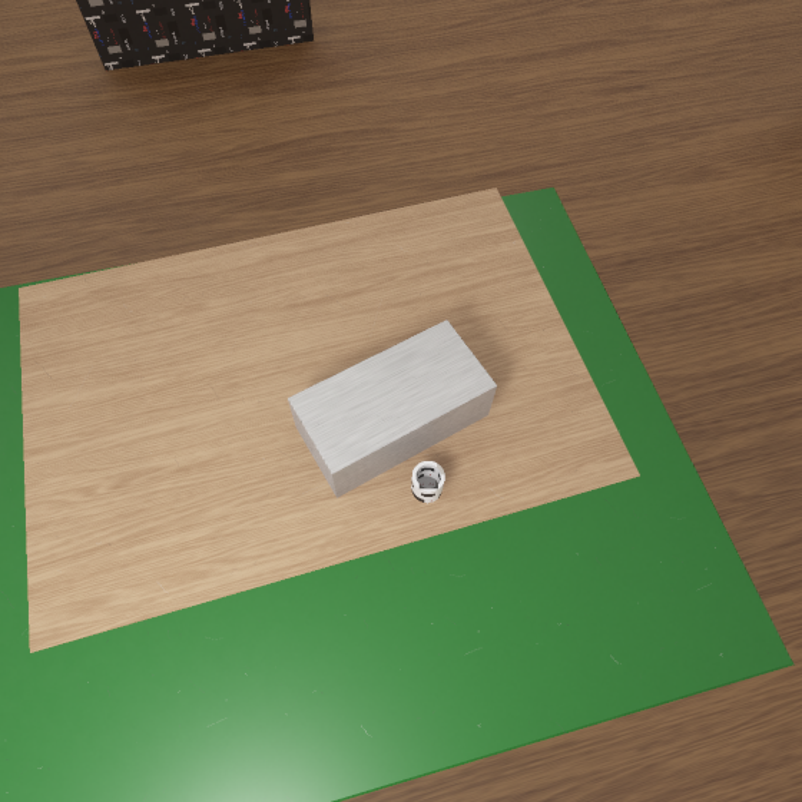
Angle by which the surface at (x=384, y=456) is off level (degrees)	90
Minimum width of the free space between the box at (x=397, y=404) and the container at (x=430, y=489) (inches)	0.8
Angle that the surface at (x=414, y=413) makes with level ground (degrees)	0
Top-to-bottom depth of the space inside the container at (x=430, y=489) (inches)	1.2
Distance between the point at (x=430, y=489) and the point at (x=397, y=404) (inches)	3.5
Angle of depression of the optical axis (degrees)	62
